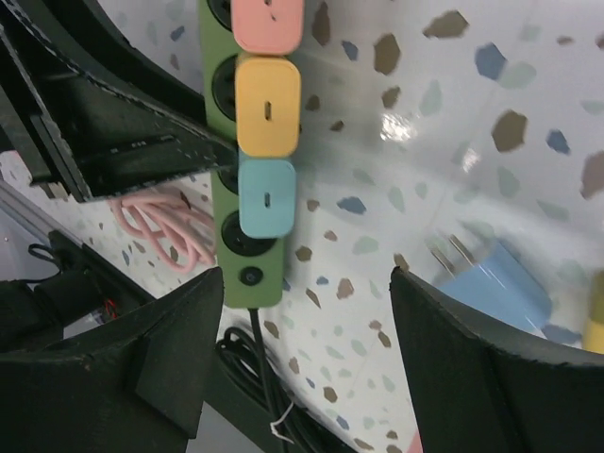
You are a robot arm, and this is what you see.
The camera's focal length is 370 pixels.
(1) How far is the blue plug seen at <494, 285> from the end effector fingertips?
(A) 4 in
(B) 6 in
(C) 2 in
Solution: (A)
